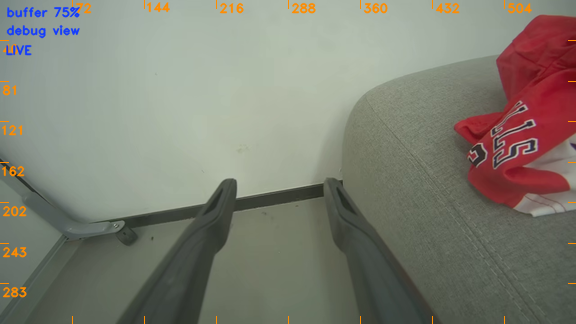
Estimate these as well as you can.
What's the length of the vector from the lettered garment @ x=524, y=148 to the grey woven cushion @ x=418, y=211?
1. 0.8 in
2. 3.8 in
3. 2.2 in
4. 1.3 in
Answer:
2. 3.8 in
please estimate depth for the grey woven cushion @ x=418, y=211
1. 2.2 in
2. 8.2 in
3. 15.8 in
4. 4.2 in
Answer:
2. 8.2 in
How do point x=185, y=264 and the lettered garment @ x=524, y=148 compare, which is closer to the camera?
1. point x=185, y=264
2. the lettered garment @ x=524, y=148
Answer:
1. point x=185, y=264
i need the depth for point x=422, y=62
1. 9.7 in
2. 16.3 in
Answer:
2. 16.3 in
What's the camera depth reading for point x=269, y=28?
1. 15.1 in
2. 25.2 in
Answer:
1. 15.1 in
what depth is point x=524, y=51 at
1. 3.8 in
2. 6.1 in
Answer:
2. 6.1 in
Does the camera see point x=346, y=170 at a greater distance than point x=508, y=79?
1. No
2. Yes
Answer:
2. Yes
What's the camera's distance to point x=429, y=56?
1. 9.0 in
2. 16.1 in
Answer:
2. 16.1 in
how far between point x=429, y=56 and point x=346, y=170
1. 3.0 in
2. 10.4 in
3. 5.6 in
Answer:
2. 10.4 in
